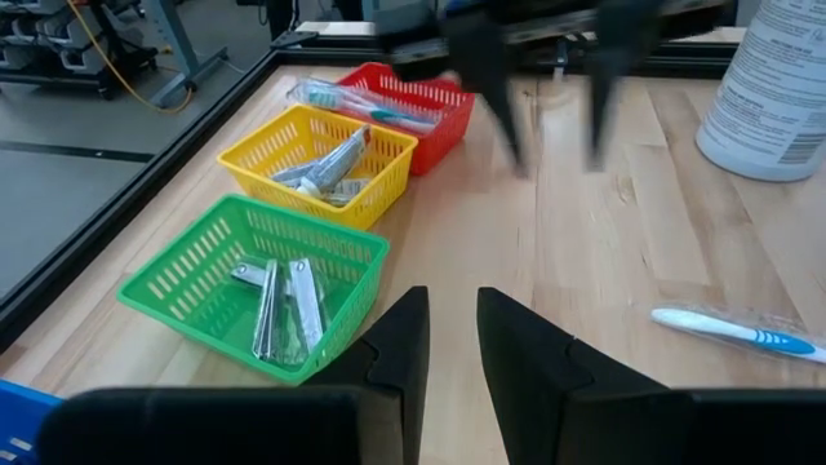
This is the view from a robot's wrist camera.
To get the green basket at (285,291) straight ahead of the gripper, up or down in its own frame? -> down
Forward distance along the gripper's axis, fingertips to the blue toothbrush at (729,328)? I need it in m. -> 0.148
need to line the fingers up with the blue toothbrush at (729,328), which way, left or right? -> right
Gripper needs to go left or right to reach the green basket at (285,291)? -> left
